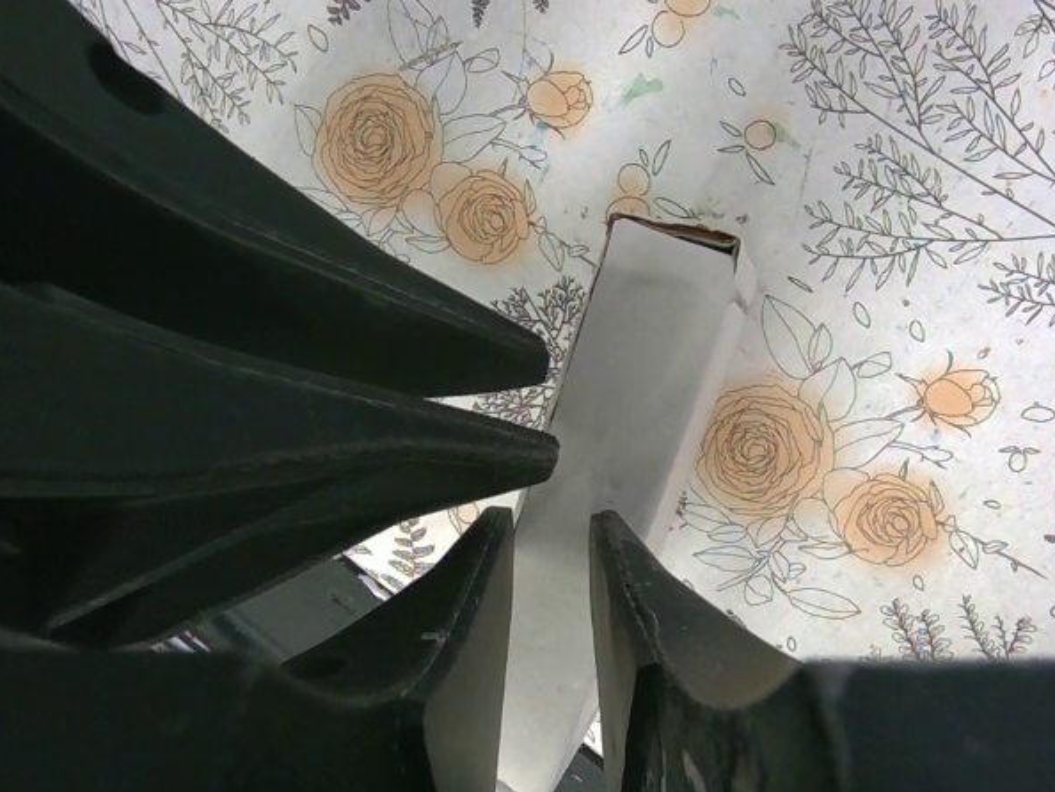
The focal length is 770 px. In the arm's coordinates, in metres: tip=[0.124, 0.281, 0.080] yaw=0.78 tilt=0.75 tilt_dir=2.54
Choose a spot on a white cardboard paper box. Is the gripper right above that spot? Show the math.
White cardboard paper box: at (677, 283)
Spot straight below the gripper: (555, 524)
Error right in the picture ≈ 0.023 m
Error up in the picture ≈ 0.046 m
Picture right, in the arm's axes = (cos(yaw), sin(yaw)) = (cos(0.78), sin(0.78)) = (0.711, 0.703)
Picture up, in the arm's axes = (-sin(yaw), cos(yaw)) = (-0.703, 0.711)
Move = error right × picture right + error up × picture up = 0.023 × (0.711, 0.703) + 0.046 × (-0.703, 0.711) = (-0.016, 0.049) m
Target = tip + move = (0.124, 0.281) + (-0.016, 0.049) = (0.108, 0.330) m
Distance to move = √((-0.016)² + 0.049²) = 0.052 m
Lined up (within 0.02 m)? 0.052 ≥ 0.02, so no
